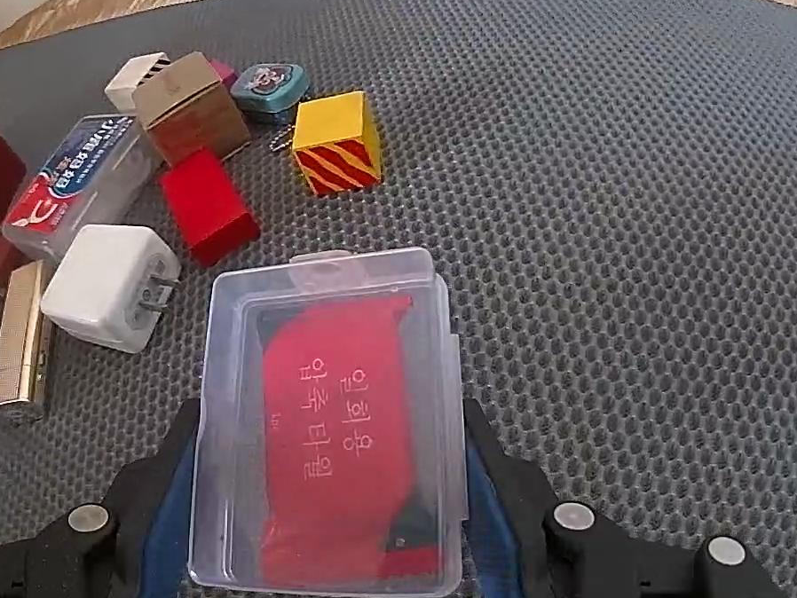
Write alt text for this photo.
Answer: A robot gripper holds a clear case above a gray textured mat scattered with small objects.
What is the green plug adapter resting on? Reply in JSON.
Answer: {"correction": "The plug adapter is white, not green.", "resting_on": "gray textured mat"}
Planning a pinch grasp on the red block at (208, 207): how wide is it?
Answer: 1.2 in
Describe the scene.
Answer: A gripper holds a clear plastic case with a red packet inside, printed with Korean text. Behind it, a group of small items, including colored blocks, a white plug adapter, a small teal tin and another plastic case, sits on a dark textured surface.
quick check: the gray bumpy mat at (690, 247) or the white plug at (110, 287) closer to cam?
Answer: The gray bumpy mat sits closer.
